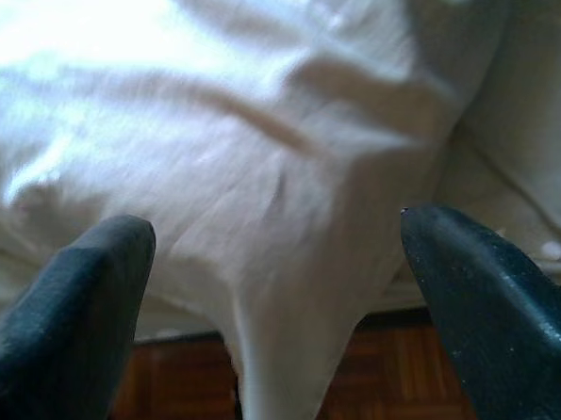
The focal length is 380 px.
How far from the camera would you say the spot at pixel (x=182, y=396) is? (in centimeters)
85.4 centimeters.
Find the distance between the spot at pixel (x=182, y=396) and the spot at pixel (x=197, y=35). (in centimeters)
87.2 centimeters.
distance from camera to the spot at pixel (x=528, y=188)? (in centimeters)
20.2 centimeters.
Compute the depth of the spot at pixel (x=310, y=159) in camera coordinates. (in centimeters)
16.0 centimeters.
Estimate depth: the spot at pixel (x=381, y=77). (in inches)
6.6 inches.
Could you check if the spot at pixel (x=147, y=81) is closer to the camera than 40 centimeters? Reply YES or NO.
YES.
